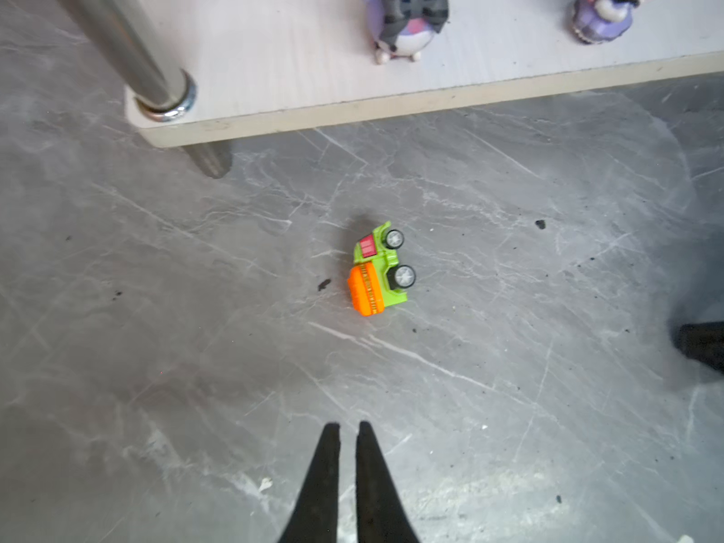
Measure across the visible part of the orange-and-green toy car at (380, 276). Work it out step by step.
Actual size ≈ 4.2 cm
Endpoints: (367, 235), (389, 305)
Size in the image = √((389 - 367)² + (305 - 235)²) = 73 px
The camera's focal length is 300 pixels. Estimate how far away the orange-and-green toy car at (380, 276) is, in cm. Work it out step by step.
Distance from the camera = focal length · actual size / size in the image = 300 · 4.2 / 73 = 17.3 cm
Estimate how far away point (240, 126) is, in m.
0.163
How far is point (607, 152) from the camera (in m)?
0.229
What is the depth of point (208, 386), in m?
0.191
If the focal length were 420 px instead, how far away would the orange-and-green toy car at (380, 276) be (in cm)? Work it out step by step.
Distance from the camera = focal length · actual size / size in the image = 420 · 4.2 / 73 = 24.2 cm
